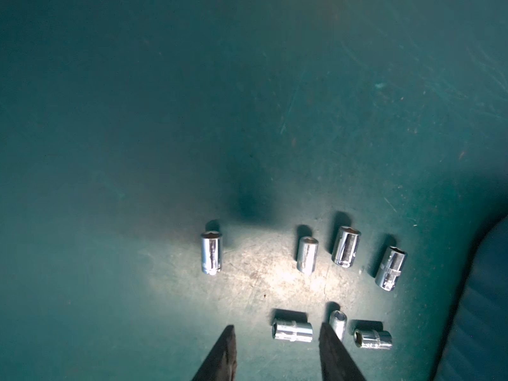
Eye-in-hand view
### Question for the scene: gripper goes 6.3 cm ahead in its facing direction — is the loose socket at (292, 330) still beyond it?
no

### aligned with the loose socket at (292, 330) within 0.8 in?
no

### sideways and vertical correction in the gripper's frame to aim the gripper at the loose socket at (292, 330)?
0.9 cm to the right; 5.0 cm down

